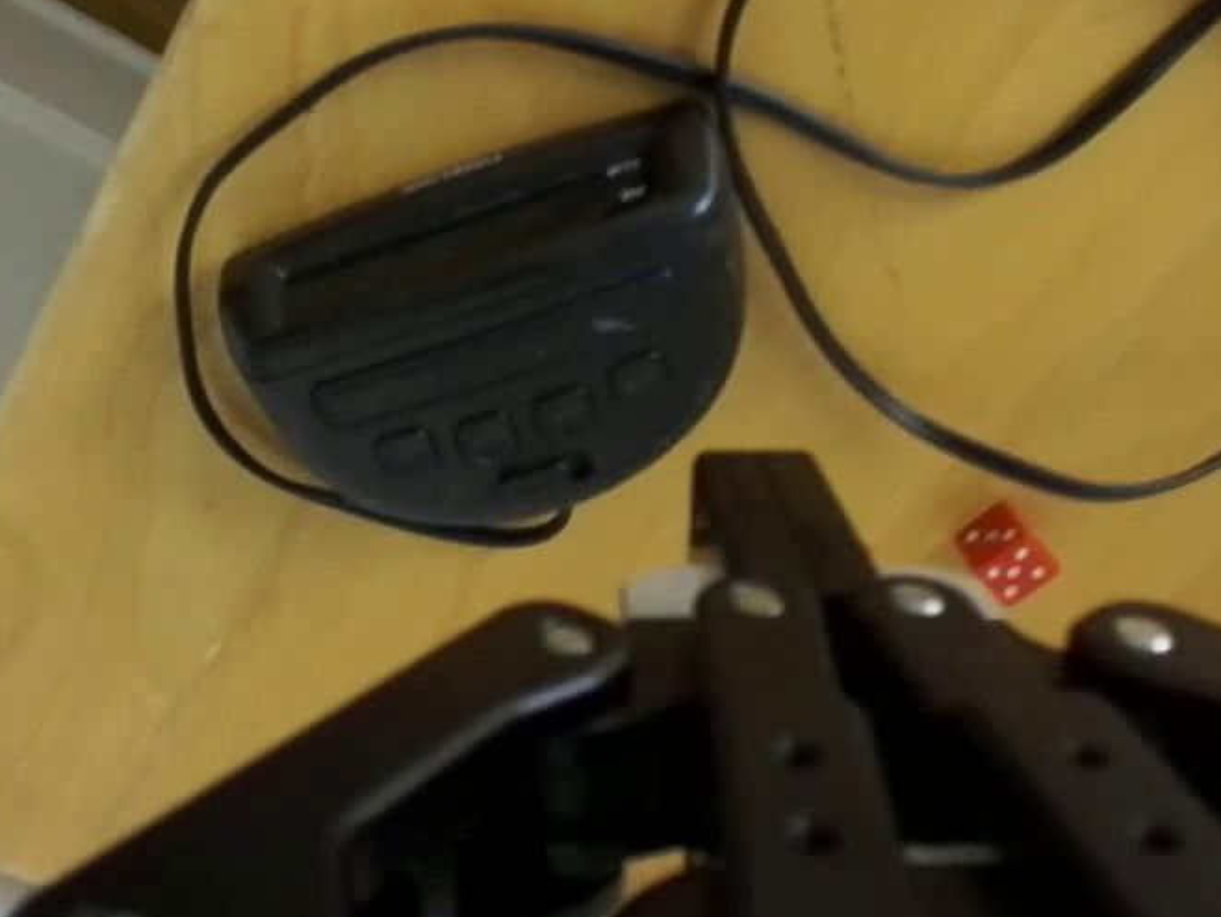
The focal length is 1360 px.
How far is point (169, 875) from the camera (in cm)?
9.1
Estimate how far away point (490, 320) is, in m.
0.244
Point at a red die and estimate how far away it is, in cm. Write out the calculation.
Position in the image: (1012, 559)
Opposite edges: (974, 520), (1035, 589)
Apparent size = √((1035 - 974)² + (589 - 520)²) = 92 px
Real size ≈ 2.0 cm
Distance from the camera = focal length · real size / apparent size = 1360 · 2.0 / 92 = 29.6 cm
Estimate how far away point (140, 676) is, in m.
0.330
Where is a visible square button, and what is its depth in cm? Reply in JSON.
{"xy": [483, 435], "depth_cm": 25.8}
